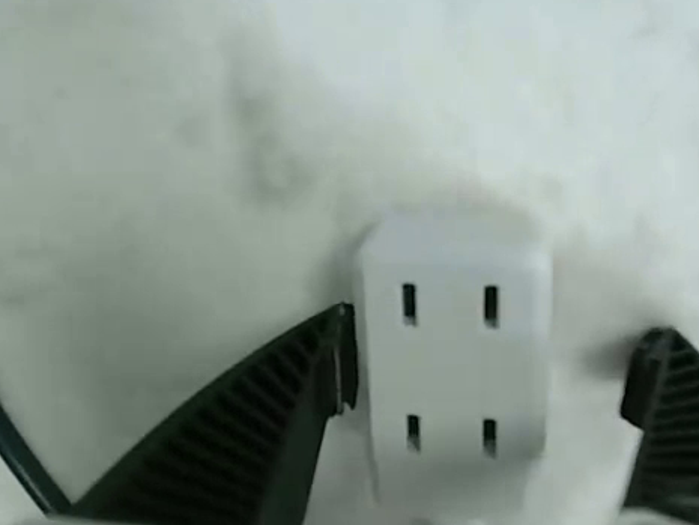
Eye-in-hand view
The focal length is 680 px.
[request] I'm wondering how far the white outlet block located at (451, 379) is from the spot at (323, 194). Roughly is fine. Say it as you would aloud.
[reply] Four centimetres
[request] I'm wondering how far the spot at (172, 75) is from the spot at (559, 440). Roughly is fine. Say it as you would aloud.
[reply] Eleven centimetres
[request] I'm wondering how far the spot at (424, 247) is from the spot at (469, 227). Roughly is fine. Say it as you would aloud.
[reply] One centimetre
